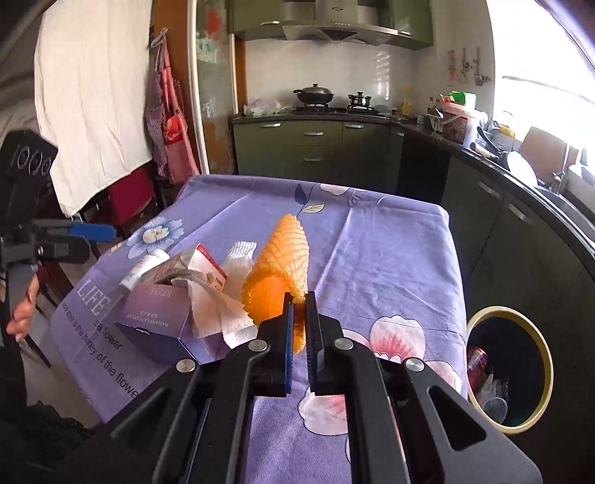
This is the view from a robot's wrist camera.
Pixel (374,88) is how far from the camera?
1.774 metres
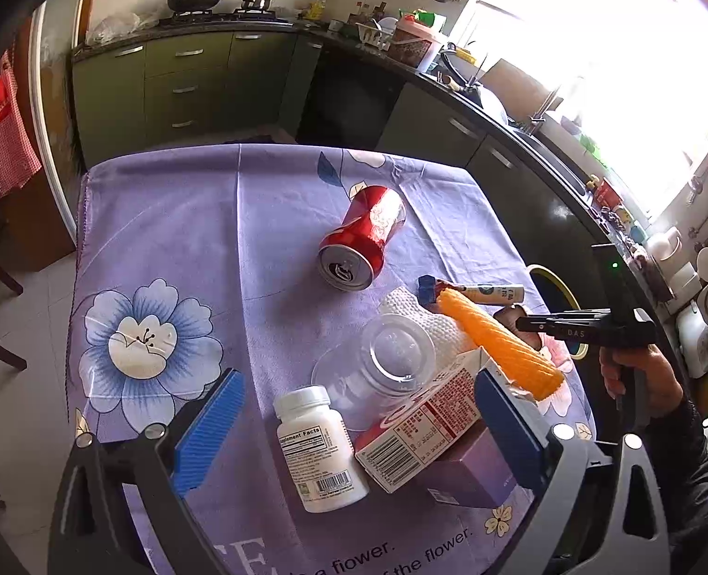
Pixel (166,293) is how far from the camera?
0.221 metres
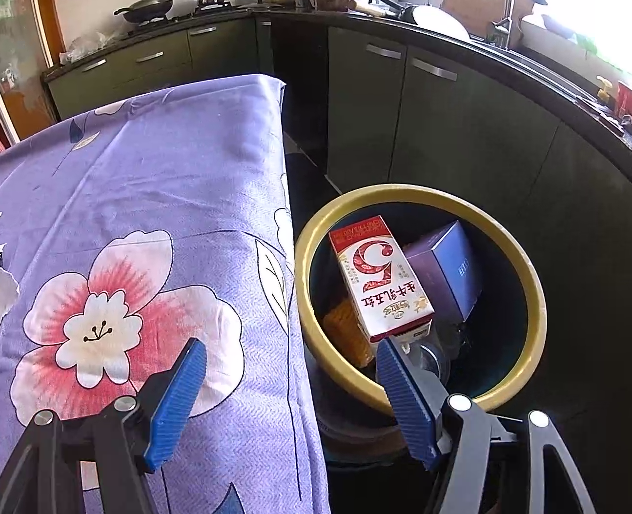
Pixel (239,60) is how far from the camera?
1.486 metres
